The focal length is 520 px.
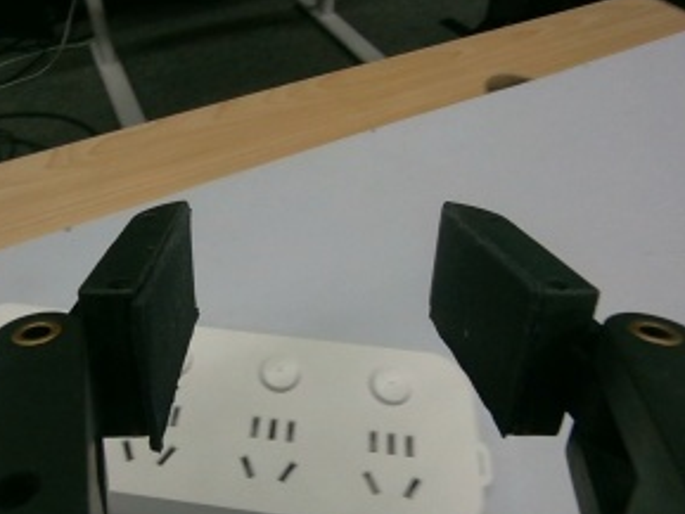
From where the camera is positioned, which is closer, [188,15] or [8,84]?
[8,84]

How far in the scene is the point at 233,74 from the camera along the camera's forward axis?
59.75 inches

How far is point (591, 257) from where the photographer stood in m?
0.299

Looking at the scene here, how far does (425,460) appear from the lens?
0.597 feet

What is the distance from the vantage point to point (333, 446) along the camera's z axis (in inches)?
7.08

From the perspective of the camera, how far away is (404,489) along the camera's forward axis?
175 mm

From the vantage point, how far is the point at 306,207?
0.982ft

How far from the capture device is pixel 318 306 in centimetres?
25.7

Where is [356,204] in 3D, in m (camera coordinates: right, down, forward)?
(0.007, -0.030, 0.305)

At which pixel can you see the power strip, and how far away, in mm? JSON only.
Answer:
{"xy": [311, 446], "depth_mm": 179}

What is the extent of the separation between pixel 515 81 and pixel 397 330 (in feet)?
0.919

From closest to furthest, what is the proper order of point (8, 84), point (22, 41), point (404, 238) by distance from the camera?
1. point (404, 238)
2. point (8, 84)
3. point (22, 41)

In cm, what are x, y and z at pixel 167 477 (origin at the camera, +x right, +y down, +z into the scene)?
(-5.9, 7.4, 16.5)

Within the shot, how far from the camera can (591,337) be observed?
0.085 metres

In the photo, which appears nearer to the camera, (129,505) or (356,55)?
(129,505)

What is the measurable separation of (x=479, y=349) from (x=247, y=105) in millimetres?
332

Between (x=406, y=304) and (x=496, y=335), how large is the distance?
0.172 m
